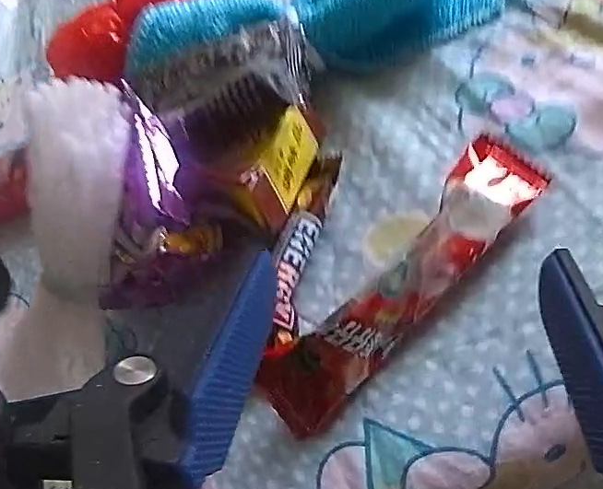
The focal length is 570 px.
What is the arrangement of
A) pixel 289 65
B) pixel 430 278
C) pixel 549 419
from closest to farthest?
pixel 549 419
pixel 430 278
pixel 289 65

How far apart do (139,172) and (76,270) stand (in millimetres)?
38

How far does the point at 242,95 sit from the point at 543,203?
0.11 metres

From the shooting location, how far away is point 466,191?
6.87 inches

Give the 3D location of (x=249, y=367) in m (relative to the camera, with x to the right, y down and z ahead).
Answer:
(-0.010, 0.023, 0.105)

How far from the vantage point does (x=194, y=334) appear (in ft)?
0.32

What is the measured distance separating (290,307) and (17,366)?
0.10m

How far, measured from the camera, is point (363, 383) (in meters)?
0.17

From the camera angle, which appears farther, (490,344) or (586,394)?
(490,344)

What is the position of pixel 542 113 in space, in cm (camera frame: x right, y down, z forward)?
(8.6, -4.5, 18.6)

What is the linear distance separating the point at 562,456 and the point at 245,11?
0.20 meters

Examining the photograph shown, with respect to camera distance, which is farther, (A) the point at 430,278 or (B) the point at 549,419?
(A) the point at 430,278

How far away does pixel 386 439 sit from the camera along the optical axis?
157 millimetres

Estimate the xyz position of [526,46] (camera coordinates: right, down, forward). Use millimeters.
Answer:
(90, -79, 205)

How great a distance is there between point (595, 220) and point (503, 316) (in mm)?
42

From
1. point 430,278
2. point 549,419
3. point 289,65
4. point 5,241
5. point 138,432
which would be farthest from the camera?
point 5,241

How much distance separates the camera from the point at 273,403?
0.17 m

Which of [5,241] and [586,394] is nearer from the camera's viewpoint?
[586,394]

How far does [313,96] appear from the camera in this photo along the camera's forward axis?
23.9cm

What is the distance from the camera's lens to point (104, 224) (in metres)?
0.15

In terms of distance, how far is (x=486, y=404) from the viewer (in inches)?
5.91

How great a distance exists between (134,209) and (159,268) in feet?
0.14

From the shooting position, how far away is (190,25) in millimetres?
219
